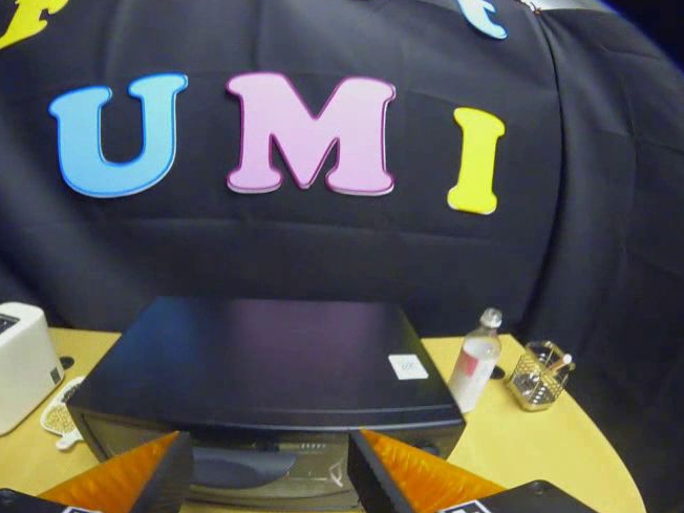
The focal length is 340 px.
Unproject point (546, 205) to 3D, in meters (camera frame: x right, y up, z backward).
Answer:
(0.645, 0.203, -0.926)

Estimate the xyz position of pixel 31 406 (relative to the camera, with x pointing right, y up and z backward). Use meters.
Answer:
(-0.457, -0.248, -0.308)

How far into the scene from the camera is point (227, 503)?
0.814 feet

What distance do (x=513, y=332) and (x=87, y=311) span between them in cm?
131.6

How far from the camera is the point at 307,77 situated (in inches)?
27.37

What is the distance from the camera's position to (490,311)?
484mm

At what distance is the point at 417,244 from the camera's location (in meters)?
0.870

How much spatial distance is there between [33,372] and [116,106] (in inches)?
26.90

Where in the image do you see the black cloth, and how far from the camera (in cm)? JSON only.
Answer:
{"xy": [257, 246], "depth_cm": 78.6}

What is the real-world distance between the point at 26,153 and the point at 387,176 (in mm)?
921

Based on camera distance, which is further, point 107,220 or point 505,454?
point 107,220

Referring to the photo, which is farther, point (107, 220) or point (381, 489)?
point (107, 220)

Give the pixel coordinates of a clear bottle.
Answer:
(475,363)

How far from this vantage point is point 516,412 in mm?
452

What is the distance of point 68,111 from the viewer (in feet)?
1.878

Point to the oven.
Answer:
[268, 382]

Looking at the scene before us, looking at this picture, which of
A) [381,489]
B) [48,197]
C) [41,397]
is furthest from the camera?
[48,197]

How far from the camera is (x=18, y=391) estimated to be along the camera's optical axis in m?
0.290

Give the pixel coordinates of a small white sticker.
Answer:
(408, 366)

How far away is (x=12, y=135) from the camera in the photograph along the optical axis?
0.527 m

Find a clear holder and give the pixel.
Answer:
[538, 375]

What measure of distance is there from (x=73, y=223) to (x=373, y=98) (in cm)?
80.9
